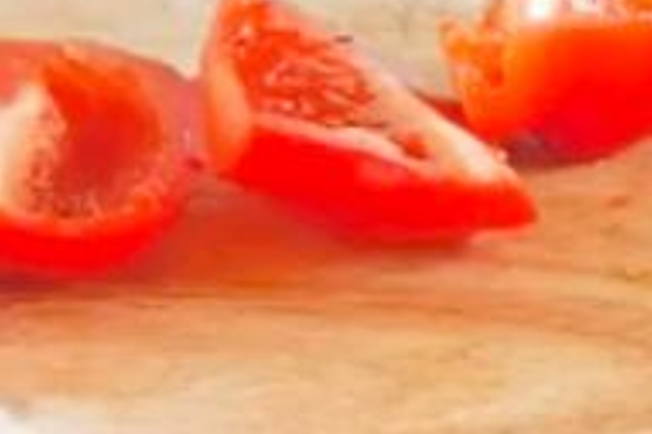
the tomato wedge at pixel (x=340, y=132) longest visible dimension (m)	0.05
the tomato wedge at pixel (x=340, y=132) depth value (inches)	31
